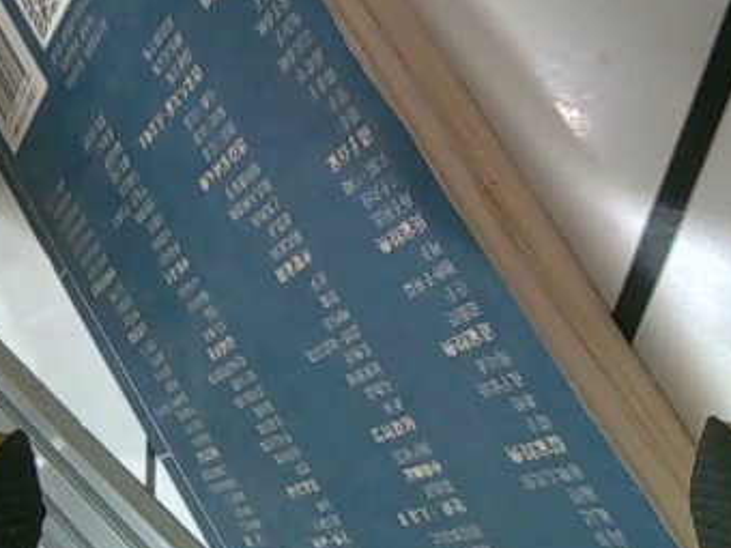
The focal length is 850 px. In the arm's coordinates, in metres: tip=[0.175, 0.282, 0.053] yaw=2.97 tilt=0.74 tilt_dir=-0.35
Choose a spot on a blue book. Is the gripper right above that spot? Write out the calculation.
Blue book: at (428, 463)
Going straight down, the gripper lands at: (508, 360)
Gap right in the picture ≈ -0.013 m
Gap up in the picture ≈ -0.025 m
Picture right, in the arm's axes = (cos(yaw), sin(yaw)) = (cos(2.97), sin(2.97)) = (-0.985, 0.171)
Picture up, in the arm's axes = (-sin(yaw), cos(yaw)) = (-0.171, -0.985)
Move = gap right · picture right + gap up · picture up = -0.013 · (-0.985, 0.171) + (-0.025) · (-0.171, -0.985) = (0.017, 0.022) m
Target = tip + move = (0.175, 0.282) + (0.017, 0.022) = (0.192, 0.304) m
Length of the move = √(0.017² + 0.022²) = 0.028 m
Lined up (within 0.02 m)? 0.028 ≥ 0.02, so no
